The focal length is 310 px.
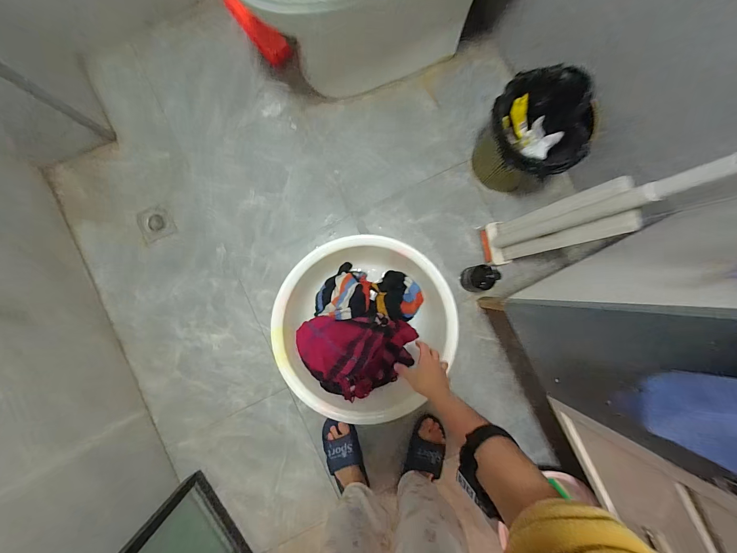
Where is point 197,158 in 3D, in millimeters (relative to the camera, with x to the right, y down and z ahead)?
(-520, -359, 956)

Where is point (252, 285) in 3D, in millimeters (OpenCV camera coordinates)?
(-347, 25, 942)

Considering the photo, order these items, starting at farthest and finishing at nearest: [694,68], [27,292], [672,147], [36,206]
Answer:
[36,206]
[27,292]
[672,147]
[694,68]

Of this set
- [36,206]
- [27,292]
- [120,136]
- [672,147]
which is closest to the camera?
[672,147]

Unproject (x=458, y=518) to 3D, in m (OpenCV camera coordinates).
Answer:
(0.179, 0.480, 0.624)

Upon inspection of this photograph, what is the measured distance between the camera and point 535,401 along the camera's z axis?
924 mm

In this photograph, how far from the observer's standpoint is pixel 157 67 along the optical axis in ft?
3.08

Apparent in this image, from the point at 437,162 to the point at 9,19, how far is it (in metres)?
1.12

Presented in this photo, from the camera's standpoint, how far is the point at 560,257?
0.95 m

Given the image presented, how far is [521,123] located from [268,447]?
112.7 cm

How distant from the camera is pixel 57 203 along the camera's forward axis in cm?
87.5

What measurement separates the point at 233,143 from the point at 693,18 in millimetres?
1086

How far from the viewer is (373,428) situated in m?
0.93

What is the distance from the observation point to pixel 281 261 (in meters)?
0.95

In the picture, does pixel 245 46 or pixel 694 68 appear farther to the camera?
pixel 245 46

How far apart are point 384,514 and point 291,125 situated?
1093mm

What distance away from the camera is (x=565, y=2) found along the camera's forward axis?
785 mm

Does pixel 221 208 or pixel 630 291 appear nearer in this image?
pixel 630 291

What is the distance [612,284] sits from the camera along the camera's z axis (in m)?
0.55

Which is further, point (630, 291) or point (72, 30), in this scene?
point (72, 30)

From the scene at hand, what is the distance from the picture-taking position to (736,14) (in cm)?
52.2

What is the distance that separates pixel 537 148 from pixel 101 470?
1341 millimetres

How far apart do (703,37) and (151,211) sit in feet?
4.33
